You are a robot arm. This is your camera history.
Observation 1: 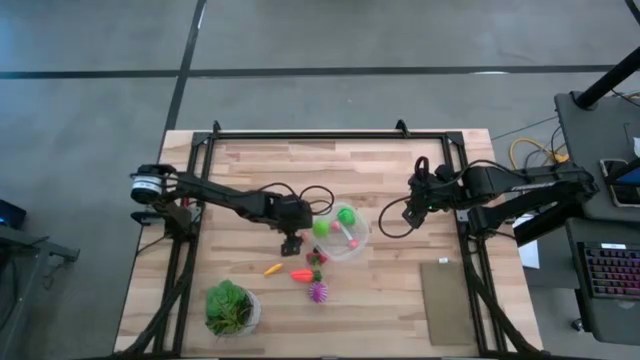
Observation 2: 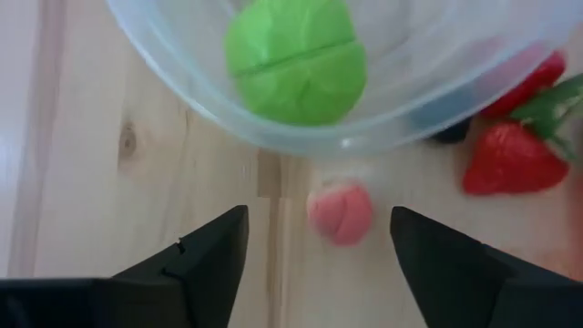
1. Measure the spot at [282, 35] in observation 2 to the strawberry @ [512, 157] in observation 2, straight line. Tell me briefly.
Close to 9.1 cm.
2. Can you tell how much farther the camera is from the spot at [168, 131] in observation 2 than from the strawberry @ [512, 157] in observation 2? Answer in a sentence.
Depth difference is 2.5 cm.
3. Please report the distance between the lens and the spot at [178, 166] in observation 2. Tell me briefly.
Roughly 12.7 cm.
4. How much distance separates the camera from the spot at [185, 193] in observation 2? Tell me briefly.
About 12.5 cm from the camera.
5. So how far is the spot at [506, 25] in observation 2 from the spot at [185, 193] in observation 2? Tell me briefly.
Roughly 16.7 cm in a straight line.
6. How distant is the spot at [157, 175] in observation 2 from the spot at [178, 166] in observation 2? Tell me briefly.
Straight line: 1.0 cm.
